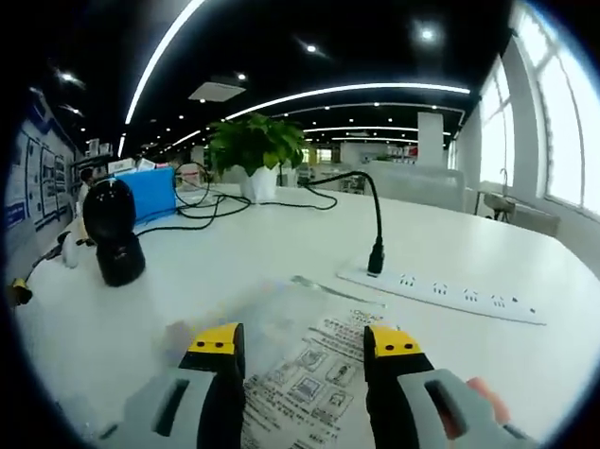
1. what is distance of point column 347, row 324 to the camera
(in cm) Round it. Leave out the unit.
14
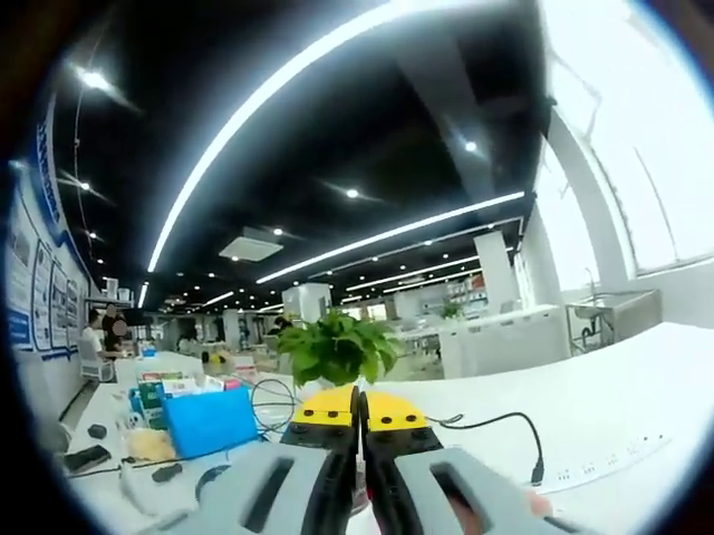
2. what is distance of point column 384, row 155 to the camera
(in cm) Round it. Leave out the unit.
250
